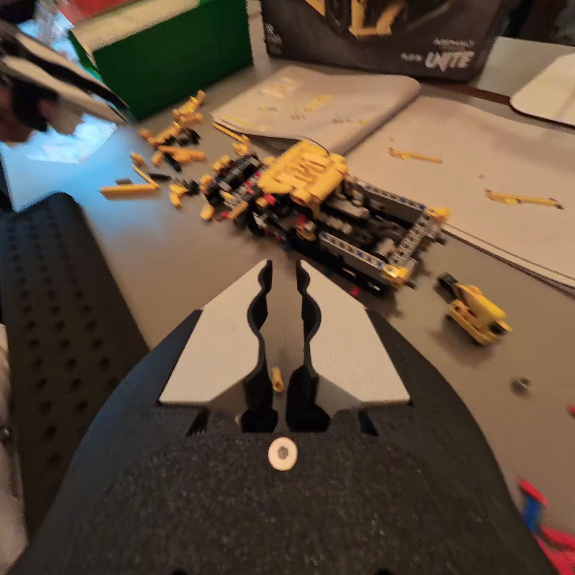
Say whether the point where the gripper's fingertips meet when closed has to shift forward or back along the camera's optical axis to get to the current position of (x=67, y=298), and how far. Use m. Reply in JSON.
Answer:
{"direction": "forward", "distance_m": 0.080}

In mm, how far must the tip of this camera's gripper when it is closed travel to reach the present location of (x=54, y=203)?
358

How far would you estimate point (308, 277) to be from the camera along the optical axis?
117 millimetres

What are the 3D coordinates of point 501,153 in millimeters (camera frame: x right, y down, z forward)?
(231, -145, 261)

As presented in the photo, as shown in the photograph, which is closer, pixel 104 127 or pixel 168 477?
pixel 168 477

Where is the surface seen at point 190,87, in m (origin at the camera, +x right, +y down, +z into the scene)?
(-0.182, -0.377, 0.454)

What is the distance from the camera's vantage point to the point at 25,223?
30.3 cm

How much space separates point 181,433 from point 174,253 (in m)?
0.246

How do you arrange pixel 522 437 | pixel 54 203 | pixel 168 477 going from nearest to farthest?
pixel 168 477 → pixel 522 437 → pixel 54 203

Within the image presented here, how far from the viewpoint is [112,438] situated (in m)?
0.056

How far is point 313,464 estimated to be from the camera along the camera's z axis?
4.8 cm

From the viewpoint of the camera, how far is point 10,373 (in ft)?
0.665

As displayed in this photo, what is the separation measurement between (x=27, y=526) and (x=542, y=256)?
1.334 feet

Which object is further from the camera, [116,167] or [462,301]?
[116,167]

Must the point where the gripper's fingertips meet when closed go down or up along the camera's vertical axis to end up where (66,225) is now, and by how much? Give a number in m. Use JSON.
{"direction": "up", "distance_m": 0.059}

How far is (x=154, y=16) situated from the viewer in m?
0.492

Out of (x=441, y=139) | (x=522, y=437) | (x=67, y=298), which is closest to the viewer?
(x=522, y=437)

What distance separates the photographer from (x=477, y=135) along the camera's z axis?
0.279m

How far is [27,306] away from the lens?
0.234 meters

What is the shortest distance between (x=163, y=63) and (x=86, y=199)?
0.887 ft

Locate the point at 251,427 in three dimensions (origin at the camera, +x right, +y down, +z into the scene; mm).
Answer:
(-26, 100, 172)

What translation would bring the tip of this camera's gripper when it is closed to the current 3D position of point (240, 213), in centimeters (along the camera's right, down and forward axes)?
(-4.6, -6.0, 9.3)

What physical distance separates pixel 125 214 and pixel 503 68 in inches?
22.20

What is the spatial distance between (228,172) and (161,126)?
0.248m

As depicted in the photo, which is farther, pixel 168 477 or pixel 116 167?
pixel 116 167

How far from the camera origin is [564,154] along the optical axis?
24.6 centimetres

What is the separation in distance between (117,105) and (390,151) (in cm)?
36.1
